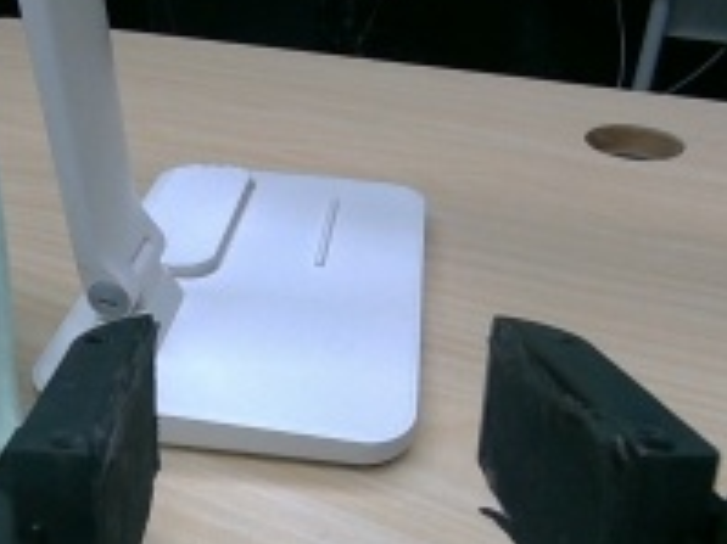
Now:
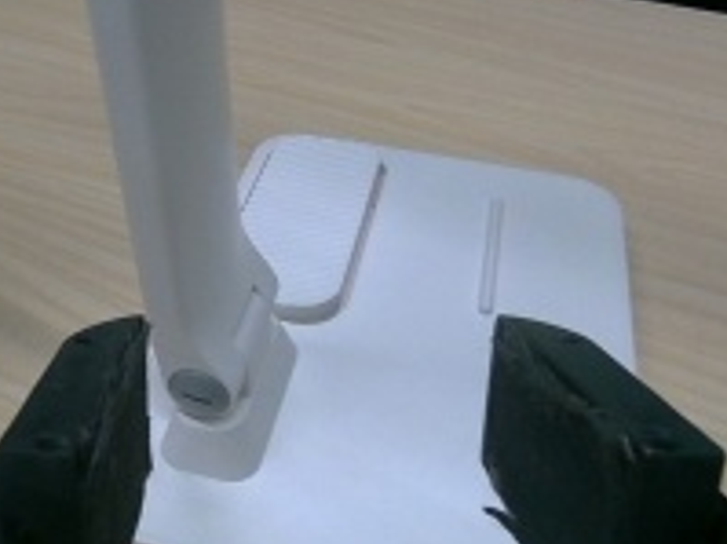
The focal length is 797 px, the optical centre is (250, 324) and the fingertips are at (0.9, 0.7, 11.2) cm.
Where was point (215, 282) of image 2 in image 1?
[114, 218]
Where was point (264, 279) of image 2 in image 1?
[155, 233]
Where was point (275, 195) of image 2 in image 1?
[170, 200]
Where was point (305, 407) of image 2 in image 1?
[190, 326]
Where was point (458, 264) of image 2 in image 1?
[303, 238]
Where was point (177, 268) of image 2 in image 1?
[92, 217]
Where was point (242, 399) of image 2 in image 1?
[139, 309]
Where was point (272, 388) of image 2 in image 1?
[163, 313]
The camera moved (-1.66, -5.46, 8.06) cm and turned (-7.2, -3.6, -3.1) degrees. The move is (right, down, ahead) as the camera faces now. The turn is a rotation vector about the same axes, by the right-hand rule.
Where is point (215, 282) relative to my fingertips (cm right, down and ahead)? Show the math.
Match in image 1: (114, 218)
Lens distortion: small
Without the rotation = (114, 218) rotated by (7.2, 3.6, 3.1) degrees = (171, 109)
Shift in y = 109 - 282 = -173 px
Pixels from centre = 109 - 324 = -215 px
Depth = (focal length * move down - pixels from centre * move ahead) / shift = (797 * (-5.46) - (-215) * 8.06) / (-173) = (-4351.62 - (-1732.9)) / (-173) = -2618.72 / (-173) = 15.1 cm
Right of the camera = (x - centre x) * depth / focal length = (215 - 250) * 15.1 / 797 = -0.7 cm
Down from the camera = (y - centre y) * depth / focal length = (282 - 324) * 15.1 / 797 = -0.8 cm
From the fingertips = (right, down, depth) - fingertips = (-0.7, -0.8, 15.1) - (0.9, 0.7, 11.2) = (-1.6, -1.5, 3.9) cm
Would the fingertips close on that exact spot? no
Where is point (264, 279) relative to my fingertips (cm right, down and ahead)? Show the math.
Match in image 1: (155, 233)
Lens distortion: small
Without the rotation = (155, 233) rotated by (7.2, 3.6, 3.1) degrees = (212, 127)
Shift in y = 127 - 279 = -152 px
Pixels from centre = 127 - 324 = -197 px
Depth = (focal length * move down - pixels from centre * move ahead) / shift = (797 * (-5.46) - (-197) * 8.06) / (-152) = (-4351.62 - (-1587.82)) / (-152) = -2763.8 / (-152) = 18.2 cm
Right of the camera = (x - centre x) * depth / focal length = (264 - 250) * 18.2 / 797 = 0.3 cm
Down from the camera = (y - centre y) * depth / focal length = (279 - 324) * 18.2 / 797 = -1.0 cm
From the fingertips = (right, down, depth) - fingertips = (0.3, -1.0, 18.2) - (0.9, 0.7, 11.2) = (-0.6, -1.7, 7.0) cm
Would the fingertips close on that exact spot? no
